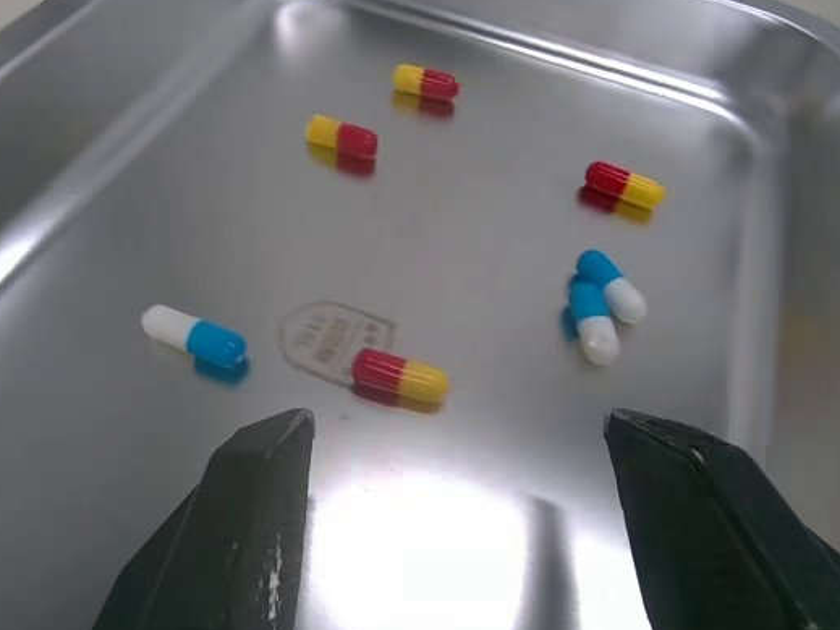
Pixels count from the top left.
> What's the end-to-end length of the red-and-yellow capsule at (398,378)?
Maybe 2.1 centimetres.
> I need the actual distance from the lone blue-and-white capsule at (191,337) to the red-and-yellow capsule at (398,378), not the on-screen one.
It comes to 4.4 centimetres.
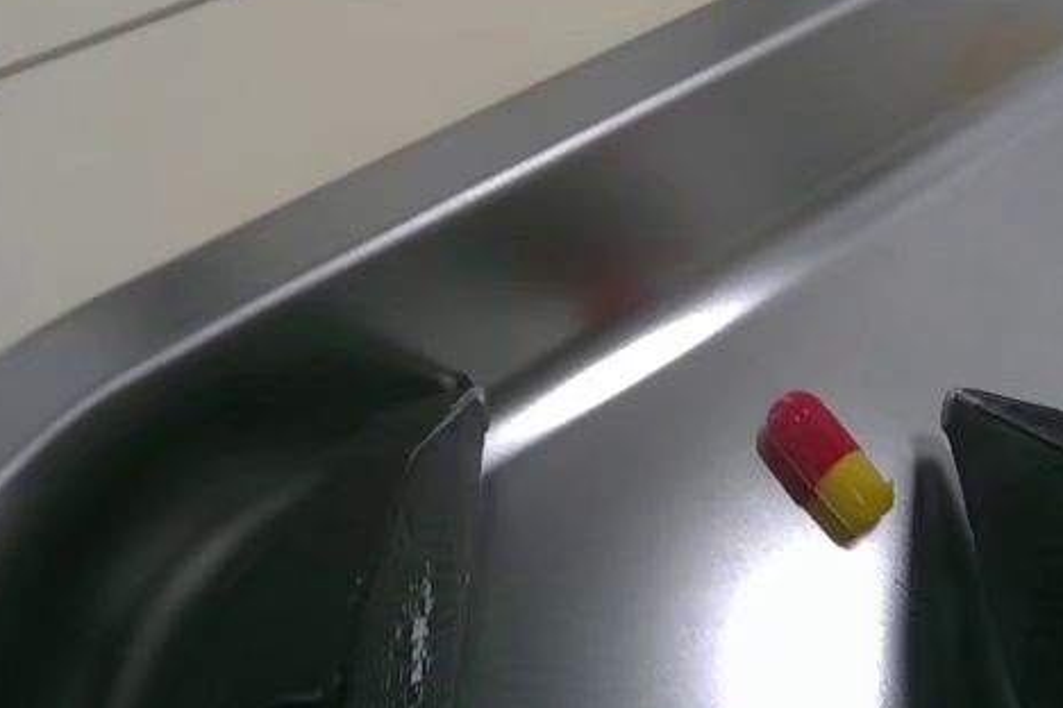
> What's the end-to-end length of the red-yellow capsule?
Maybe 1.9 centimetres.
